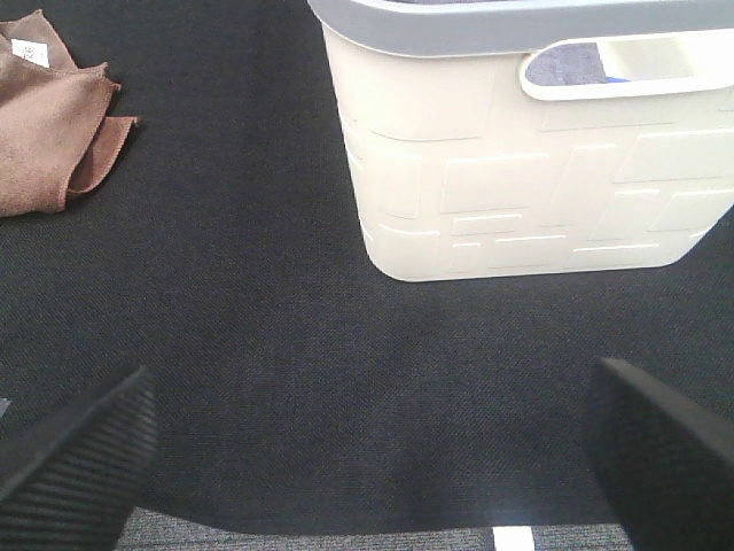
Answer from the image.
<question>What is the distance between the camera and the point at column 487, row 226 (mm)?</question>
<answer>328 mm, roughly.</answer>
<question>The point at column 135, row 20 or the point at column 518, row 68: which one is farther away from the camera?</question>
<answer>The point at column 135, row 20 is the more distant one.</answer>
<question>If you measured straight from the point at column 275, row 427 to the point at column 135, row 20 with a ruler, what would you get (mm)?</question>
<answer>~428 mm</answer>
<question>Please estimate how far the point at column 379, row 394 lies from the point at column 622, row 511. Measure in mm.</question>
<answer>That's roughly 257 mm.</answer>
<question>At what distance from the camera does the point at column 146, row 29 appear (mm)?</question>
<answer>It's 549 mm away.</answer>
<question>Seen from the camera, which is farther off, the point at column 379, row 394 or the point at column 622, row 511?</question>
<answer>That's the point at column 379, row 394.</answer>
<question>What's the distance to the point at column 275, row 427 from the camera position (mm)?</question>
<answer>339 mm or so.</answer>
